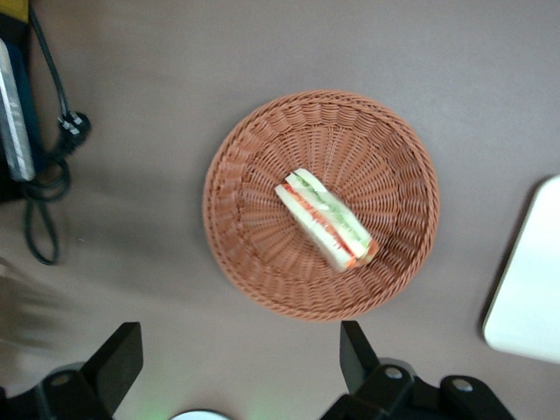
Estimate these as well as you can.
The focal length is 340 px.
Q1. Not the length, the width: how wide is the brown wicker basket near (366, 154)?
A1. 29.0 centimetres

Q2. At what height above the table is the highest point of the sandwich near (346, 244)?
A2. 13.0 centimetres

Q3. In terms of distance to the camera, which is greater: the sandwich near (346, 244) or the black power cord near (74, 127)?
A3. the black power cord

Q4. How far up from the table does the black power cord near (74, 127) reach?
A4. 2.8 centimetres

